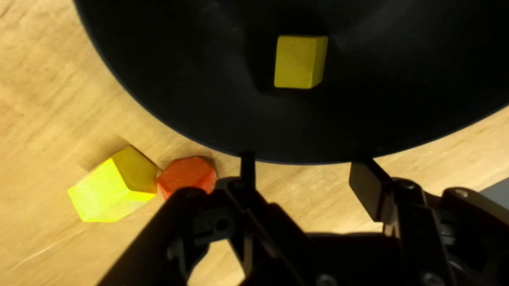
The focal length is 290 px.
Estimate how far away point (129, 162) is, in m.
0.193
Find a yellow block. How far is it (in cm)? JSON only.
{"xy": [113, 186], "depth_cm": 18.0}
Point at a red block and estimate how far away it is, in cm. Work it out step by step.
Location: (187, 176)
Opposite edges: (156, 181), (216, 172)
Apparent span = √((216 - 156)² + (181 - 172)²) = 61 px
Actual span ≈ 4.1 cm
Distance = focal length · actual span / apparent span = 290 · 4.1 / 61 = 19.5 cm
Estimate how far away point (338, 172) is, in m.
0.244
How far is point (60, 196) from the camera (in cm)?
22.2
